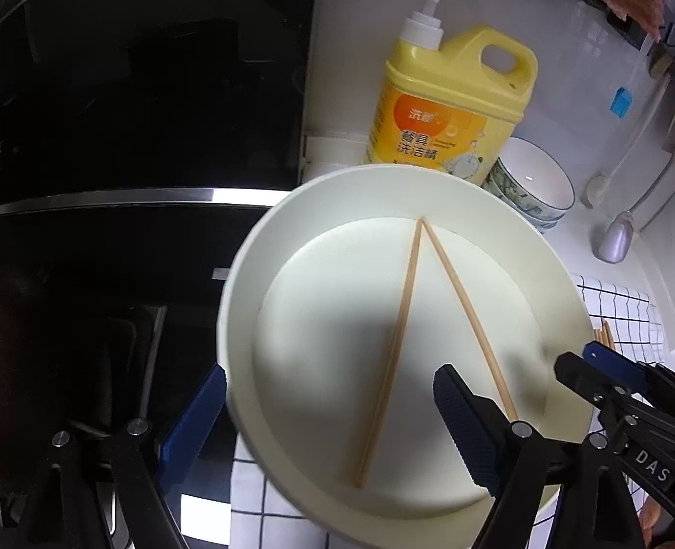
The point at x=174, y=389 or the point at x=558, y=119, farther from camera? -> point at x=558, y=119
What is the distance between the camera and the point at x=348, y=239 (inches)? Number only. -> 10.3
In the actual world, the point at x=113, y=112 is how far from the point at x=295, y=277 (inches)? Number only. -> 9.7
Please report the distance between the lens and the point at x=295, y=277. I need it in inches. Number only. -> 9.2
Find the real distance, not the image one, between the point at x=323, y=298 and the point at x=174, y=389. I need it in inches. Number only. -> 5.5
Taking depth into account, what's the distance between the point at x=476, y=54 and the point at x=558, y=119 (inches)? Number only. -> 8.0
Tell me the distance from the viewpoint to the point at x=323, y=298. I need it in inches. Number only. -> 9.0
